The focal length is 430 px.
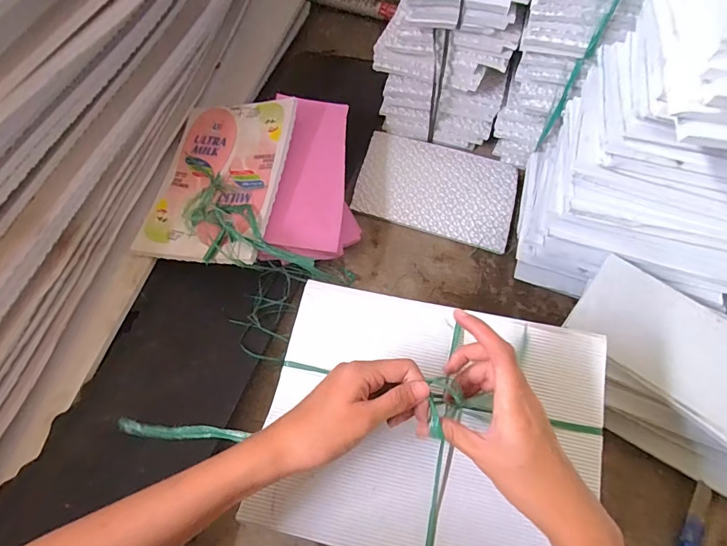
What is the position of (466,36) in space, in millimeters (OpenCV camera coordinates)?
(151, -348, 634)

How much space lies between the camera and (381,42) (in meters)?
0.680

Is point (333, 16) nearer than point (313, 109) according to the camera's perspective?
No

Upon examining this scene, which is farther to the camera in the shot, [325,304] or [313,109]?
[313,109]

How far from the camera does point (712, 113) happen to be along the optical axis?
34.9cm

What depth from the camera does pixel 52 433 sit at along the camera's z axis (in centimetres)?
49.3

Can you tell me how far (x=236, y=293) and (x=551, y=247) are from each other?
458 millimetres

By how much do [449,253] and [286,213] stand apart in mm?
275

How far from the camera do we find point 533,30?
0.581 meters

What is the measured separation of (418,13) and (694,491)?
72.3 centimetres

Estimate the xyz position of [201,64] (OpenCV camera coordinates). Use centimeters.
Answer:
(-28.0, -36.1, 73.3)

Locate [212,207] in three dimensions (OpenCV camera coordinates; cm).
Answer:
(-21.5, -9.3, 60.2)

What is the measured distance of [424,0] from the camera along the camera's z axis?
58.2cm

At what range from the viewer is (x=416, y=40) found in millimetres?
651

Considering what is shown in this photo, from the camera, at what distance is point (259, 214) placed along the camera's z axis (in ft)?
1.918

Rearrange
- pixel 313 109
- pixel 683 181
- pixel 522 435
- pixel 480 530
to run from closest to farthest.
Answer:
pixel 522 435 < pixel 480 530 < pixel 683 181 < pixel 313 109

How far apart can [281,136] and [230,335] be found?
0.981ft

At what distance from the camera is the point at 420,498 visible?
1.104ft

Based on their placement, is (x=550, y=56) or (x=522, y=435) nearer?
(x=522, y=435)

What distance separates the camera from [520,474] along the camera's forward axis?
275mm

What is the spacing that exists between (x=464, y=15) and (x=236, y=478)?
61.9 cm

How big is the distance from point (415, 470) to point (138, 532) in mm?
198

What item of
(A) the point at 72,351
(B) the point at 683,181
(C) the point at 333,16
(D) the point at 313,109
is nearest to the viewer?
(B) the point at 683,181
